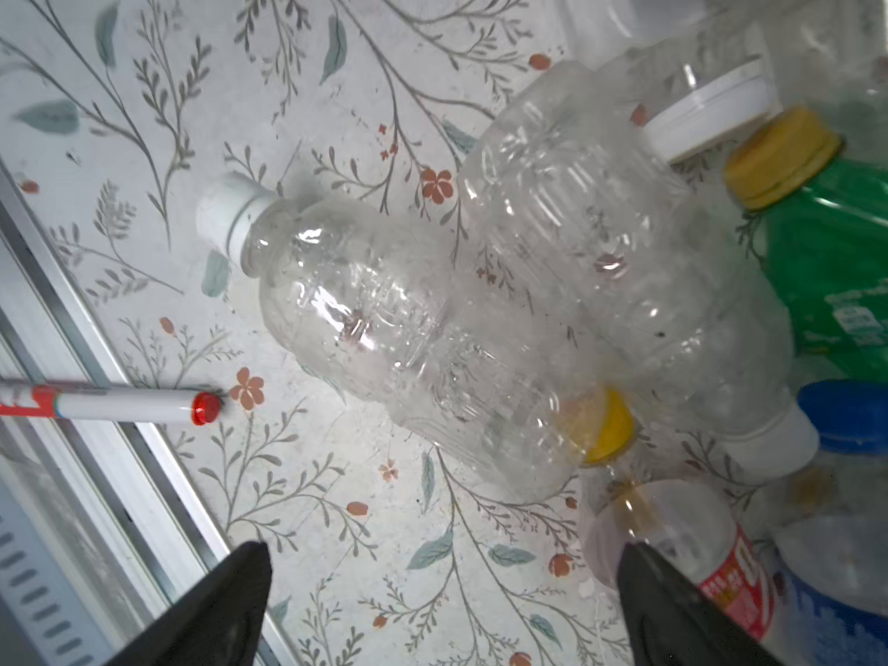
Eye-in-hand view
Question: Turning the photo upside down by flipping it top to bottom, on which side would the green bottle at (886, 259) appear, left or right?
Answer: right

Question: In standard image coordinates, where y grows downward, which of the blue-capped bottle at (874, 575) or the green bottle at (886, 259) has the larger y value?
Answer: the blue-capped bottle

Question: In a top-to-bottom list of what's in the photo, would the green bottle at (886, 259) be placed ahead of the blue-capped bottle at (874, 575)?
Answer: yes

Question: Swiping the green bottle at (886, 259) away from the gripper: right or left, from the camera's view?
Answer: right

